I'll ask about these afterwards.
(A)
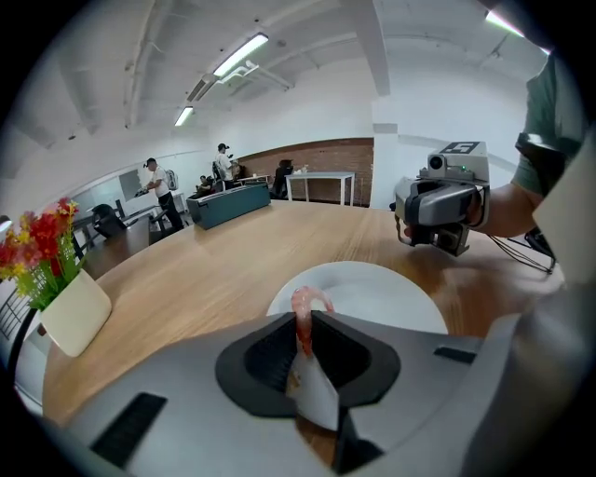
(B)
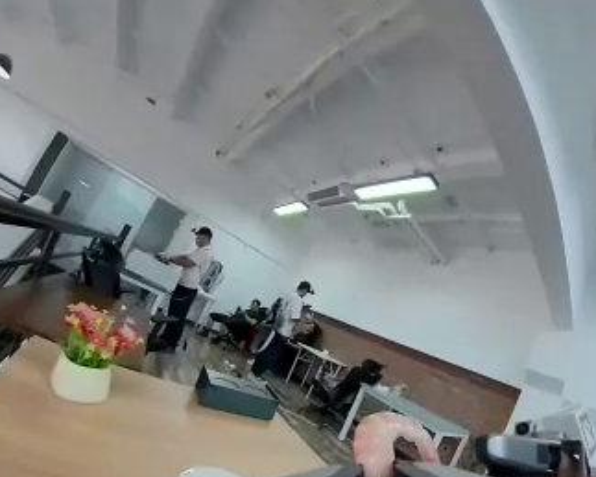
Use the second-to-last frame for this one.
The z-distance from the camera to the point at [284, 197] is 10.1 feet.
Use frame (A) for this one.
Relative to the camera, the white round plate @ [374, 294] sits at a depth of 0.5 feet.
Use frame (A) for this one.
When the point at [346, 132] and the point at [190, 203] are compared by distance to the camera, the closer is the point at [190, 203].
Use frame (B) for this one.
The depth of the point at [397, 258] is 14.6 feet.
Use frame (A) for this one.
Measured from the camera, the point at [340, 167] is 9.0 feet away.
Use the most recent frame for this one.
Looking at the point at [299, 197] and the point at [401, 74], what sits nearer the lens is the point at [401, 74].
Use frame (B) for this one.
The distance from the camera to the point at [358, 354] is 13.2 feet.
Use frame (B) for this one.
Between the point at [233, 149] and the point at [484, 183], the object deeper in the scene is the point at [233, 149].
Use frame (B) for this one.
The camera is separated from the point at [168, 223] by 22.1 feet.
